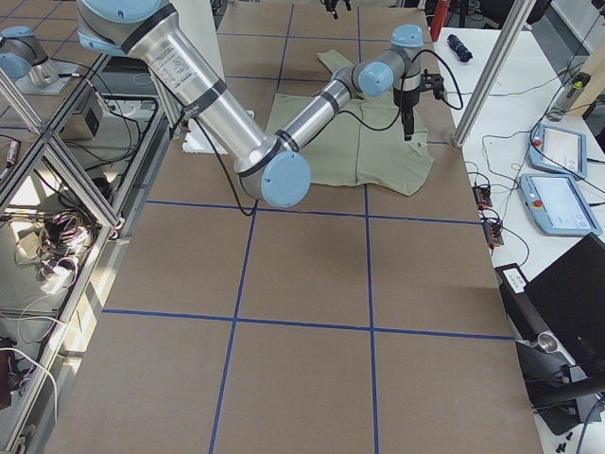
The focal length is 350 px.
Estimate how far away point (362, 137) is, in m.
1.453
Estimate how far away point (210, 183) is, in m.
1.319
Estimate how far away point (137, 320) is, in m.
1.022
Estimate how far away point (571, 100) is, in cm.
165.1
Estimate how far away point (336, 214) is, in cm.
123.9
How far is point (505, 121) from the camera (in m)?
1.698
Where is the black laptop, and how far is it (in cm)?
(558, 318), 92.2 cm
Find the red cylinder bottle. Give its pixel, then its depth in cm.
(440, 14), 199.2 cm
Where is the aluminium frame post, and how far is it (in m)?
(498, 65), 1.136 m
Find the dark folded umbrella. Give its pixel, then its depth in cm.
(464, 55), 196.9 cm
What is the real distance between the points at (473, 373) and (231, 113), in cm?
89.7
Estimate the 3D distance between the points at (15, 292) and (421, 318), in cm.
203.8
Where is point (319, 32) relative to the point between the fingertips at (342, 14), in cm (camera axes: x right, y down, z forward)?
-9.2, -8.5, 31.4
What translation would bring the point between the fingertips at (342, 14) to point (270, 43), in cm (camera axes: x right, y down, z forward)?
-36.3, 2.0, 23.4
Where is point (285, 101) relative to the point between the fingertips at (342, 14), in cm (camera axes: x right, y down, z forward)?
-27.1, 43.3, -5.6
